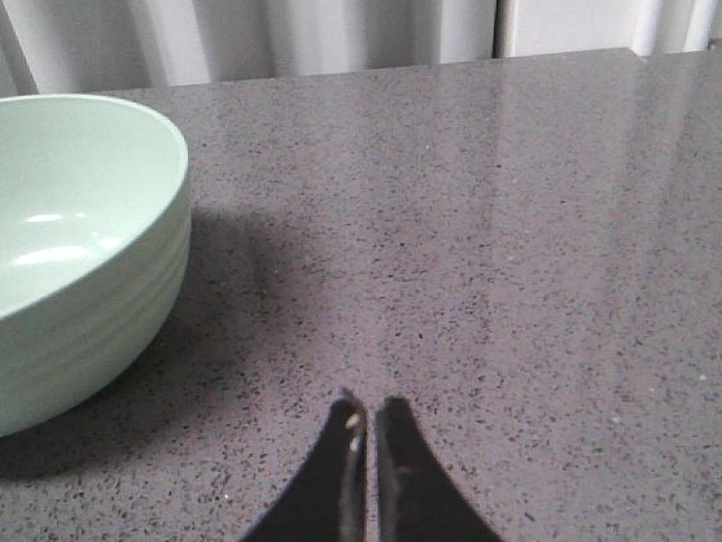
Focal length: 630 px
> What's the z-distance of pixel column 713, row 532 from the camera?
[1] 228 millimetres
[2] 132 millimetres
[3] 44 millimetres
[4] 77 millimetres
1
> Find the depth of pixel column 249, row 476.
[1] 133 millimetres
[2] 258 millimetres
2
> is pixel column 718, row 388 behind pixel column 176, row 538 depth-wise
[1] Yes
[2] No
1
> Tell me the distance from the viewpoint to pixel column 364, row 274.
[1] 357 millimetres
[2] 605 millimetres
1
> Which lies at the greater depth: pixel column 504, row 186 or pixel column 570, row 5?
[1] pixel column 570, row 5
[2] pixel column 504, row 186
1
